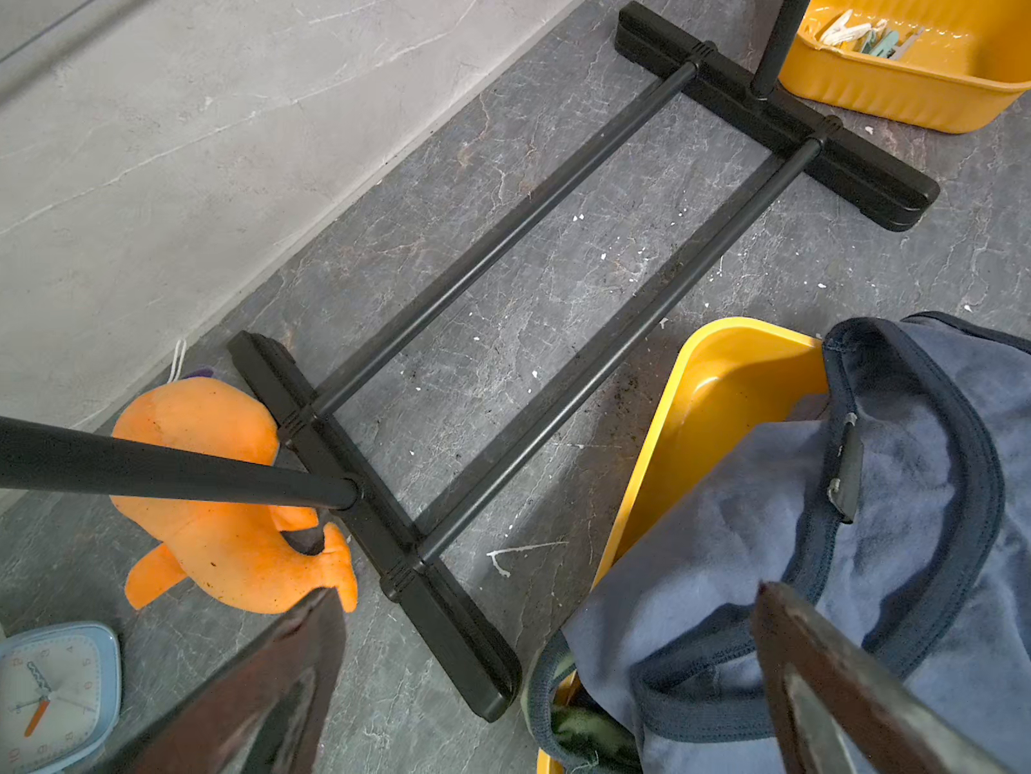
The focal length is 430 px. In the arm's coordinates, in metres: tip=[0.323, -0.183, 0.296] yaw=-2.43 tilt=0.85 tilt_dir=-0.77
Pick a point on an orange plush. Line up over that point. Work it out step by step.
Orange plush: pixel (221, 546)
Where the gripper would land: (582, 569)
Offset right in the picture ≈ -0.271 m
Offset up in the picture ≈ 0.018 m
Picture right, in the arm's axes = (cos(yaw), sin(yaw)) = (cos(-2.43), sin(-2.43)) = (-0.757, -0.653)
Picture up, in the arm's axes = (-sin(yaw), cos(yaw)) = (0.653, -0.757)
Move = offset right × picture right + offset up × picture up = -0.271 × (-0.757, -0.653) + 0.018 × (0.653, -0.757) = (0.217, 0.163) m
Goal = tip + move = (0.323, -0.183) + (0.217, 0.163) = (0.540, -0.020) m
Length of the move = √(0.217² + 0.163²) = 0.271 m
Lined up before moving (within 0.02 m)? 0.271 ≥ 0.02, so no
